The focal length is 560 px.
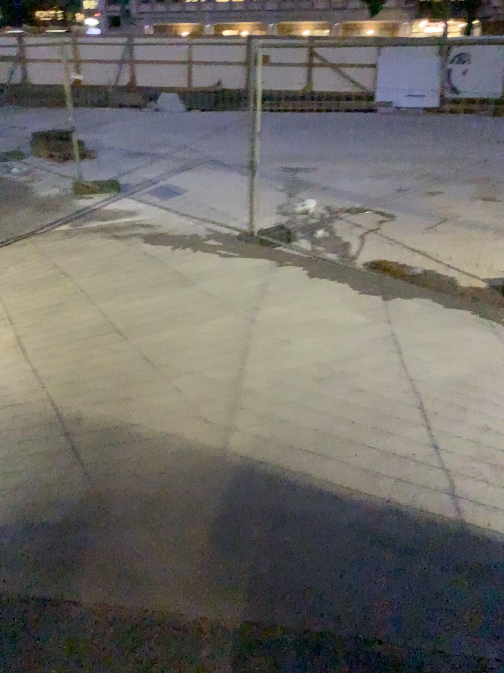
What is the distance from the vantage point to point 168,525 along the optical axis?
196cm

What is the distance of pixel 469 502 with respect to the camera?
2072 mm

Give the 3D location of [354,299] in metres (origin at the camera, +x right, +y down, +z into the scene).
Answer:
(0.78, -0.22, 4.19)

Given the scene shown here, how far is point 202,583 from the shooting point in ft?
5.65

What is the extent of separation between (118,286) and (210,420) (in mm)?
2232

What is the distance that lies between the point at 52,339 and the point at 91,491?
169 cm

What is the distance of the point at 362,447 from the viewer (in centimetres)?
242

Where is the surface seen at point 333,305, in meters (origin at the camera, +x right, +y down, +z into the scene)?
(0.60, -0.18, 4.08)

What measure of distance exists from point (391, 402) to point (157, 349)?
1.43m

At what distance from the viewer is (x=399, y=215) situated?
14.8ft

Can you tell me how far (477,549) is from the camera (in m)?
1.85

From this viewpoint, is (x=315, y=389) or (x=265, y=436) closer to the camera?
(x=265, y=436)

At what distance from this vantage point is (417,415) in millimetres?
2662

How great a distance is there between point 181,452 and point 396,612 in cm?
109

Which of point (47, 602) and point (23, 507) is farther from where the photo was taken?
point (23, 507)

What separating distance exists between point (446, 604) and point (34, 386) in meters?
2.24

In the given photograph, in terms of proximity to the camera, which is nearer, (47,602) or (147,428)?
(47,602)

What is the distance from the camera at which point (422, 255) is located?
14.6ft

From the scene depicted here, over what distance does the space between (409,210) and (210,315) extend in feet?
6.03

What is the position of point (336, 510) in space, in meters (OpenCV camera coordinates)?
(0.31, 0.66, 2.05)

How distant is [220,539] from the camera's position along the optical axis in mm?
1901

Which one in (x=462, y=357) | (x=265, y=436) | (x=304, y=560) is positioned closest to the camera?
(x=304, y=560)

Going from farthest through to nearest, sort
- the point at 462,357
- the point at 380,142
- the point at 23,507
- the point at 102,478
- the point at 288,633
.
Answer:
the point at 380,142
the point at 462,357
the point at 102,478
the point at 23,507
the point at 288,633
